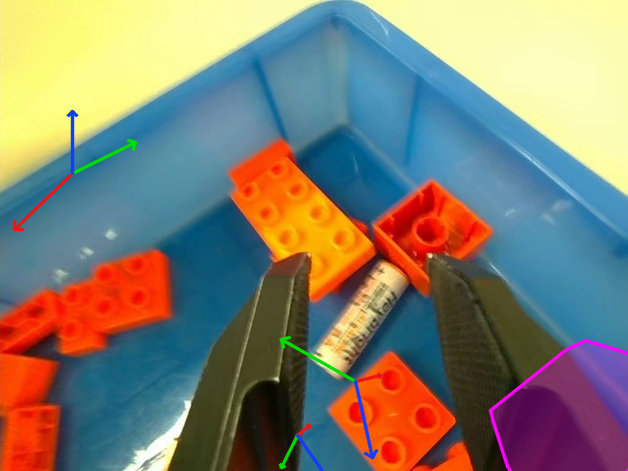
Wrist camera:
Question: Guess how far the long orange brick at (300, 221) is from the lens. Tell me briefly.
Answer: About 6.3 inches.

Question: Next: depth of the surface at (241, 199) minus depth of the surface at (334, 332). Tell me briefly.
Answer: 1.0 inches behind.

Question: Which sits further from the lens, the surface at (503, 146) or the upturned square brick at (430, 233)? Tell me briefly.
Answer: The upturned square brick at (430, 233) is deeper.

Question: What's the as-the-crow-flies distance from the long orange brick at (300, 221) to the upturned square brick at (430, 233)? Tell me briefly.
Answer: roughly 2.1 inches

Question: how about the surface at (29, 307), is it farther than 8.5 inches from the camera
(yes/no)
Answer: no

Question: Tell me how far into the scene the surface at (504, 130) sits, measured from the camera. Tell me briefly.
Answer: Around 4.5 inches.

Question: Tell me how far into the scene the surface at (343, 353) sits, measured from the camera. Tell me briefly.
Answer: Close to 5.6 inches.

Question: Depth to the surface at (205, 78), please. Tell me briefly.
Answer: I'd estimate 5.9 inches.

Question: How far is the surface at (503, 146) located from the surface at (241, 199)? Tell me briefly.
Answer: About 4.2 inches.

